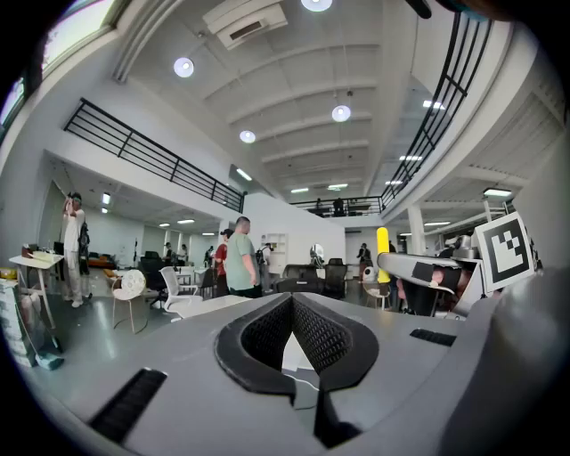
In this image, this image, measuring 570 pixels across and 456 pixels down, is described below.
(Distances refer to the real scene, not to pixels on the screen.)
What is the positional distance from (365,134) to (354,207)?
3428mm

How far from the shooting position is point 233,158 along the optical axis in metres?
5.186

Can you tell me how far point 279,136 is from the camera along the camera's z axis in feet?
17.902

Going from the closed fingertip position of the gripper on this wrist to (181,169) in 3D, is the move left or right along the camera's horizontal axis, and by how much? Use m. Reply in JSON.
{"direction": "left", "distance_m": 3.192}

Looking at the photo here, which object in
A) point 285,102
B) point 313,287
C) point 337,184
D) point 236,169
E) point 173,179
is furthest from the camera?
point 337,184

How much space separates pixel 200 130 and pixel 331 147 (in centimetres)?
551.9

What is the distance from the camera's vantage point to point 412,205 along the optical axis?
8.795ft

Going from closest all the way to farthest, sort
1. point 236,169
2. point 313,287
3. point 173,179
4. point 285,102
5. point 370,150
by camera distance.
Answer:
point 313,287
point 173,179
point 285,102
point 370,150
point 236,169

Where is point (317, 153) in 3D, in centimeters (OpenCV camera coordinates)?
(143.4, -376.2, 628.7)

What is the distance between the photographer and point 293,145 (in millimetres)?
5993

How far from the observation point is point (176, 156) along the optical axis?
2882 millimetres

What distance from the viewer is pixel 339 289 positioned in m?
2.443

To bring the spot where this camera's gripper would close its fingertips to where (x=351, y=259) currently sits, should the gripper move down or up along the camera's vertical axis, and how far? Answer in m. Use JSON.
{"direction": "down", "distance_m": 1.446}

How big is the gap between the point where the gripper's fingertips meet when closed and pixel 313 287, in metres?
1.250

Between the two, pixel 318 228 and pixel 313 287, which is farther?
pixel 318 228

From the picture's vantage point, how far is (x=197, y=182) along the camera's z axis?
3707 mm

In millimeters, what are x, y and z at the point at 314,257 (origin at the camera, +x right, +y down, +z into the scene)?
(782, 933, 4030)

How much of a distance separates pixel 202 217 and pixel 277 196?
17.038 feet

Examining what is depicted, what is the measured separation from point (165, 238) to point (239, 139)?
6.185 meters

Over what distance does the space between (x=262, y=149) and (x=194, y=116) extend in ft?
11.650

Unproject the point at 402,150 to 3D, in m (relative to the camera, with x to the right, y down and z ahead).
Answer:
(5.447, -3.704, 4.852)

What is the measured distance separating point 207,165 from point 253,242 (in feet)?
10.728

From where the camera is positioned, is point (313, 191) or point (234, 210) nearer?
point (234, 210)

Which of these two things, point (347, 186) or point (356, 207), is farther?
point (347, 186)

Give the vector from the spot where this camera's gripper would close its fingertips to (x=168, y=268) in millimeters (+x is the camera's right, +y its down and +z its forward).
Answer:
(-1727, 535, 1393)

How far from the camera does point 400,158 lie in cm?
536.3

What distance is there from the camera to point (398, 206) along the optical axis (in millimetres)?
3456
